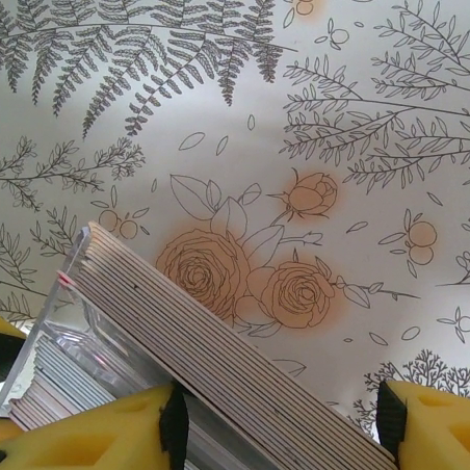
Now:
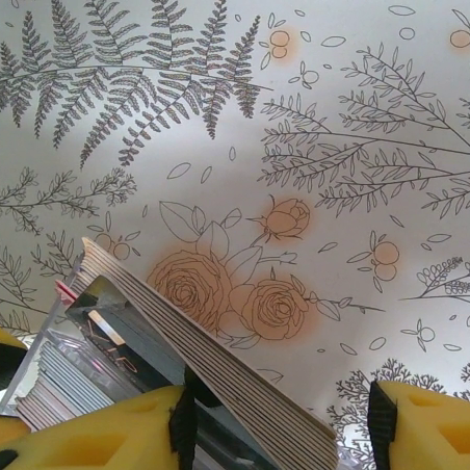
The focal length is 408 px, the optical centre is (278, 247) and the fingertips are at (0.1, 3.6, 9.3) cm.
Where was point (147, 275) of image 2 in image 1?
[157, 255]
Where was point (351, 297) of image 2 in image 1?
[383, 283]
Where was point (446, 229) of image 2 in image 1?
out of view
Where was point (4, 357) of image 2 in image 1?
[1, 346]
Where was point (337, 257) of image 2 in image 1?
[367, 238]
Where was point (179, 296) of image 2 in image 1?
[192, 279]
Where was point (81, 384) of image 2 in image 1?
[82, 382]
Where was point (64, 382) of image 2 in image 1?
[63, 380]
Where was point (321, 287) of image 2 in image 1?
[349, 271]
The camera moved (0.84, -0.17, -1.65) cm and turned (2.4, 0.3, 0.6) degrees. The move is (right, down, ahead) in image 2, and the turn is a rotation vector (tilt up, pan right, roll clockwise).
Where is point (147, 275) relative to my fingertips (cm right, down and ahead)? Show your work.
In image 1: (157, 255)
Lens distortion: small
With the camera's turn undone = (157, 255) rotated by (-2.4, -0.3, -0.6) degrees = (155, 273)
Disparity in x = 155 − 147 = 8 px, too small to triangulate
Estimated depth ≈ 18.7 cm
Right of the camera = (x − centre x) × depth / focal length = (147 − 278) × 18.7 / 408 = -6.0 cm
Down from the camera = (y − centre y) × depth / focal length = (275 − 247) × 18.7 / 408 = 1.3 cm
Offset = (right, down, depth) − fingertips = (-6.0, 1.3, 18.7) − (0.1, 3.6, 9.3) = (-6.1, -2.3, 9.4) cm
Is that point where the fingertips would close? no
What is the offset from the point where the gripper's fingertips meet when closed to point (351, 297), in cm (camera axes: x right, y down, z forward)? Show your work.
In image 1: (383, 283)
Lens distortion: small
With the camera's turn undone = (383, 283) rotated by (-2.4, -0.3, -0.6) degrees = (382, 299)
Disparity in x = 382 − 351 = 31 px
Pixels from centre = 382 − 278 = 104 px
Depth = (focal length × move right − pixels from centre × move ahead) / disparity = (408 × 0.84 − 104 × (-1.65)) / 31 = (342.72 − (-171.6)) / 31 = 514.32 / 31 = 16.6 cm
Right of the camera = (x − centre x) × depth / focal length = (351 − 278) × 16.6 / 408 = 3.0 cm
Down from the camera = (y − centre y) × depth / focal length = (297 − 247) × 16.6 / 408 = 2.0 cm
Offset = (right, down, depth) − fingertips = (3.0, 2.0, 16.6) − (0.1, 3.6, 9.3) = (2.9, -1.6, 7.3) cm
Is that point where the fingertips would close? no
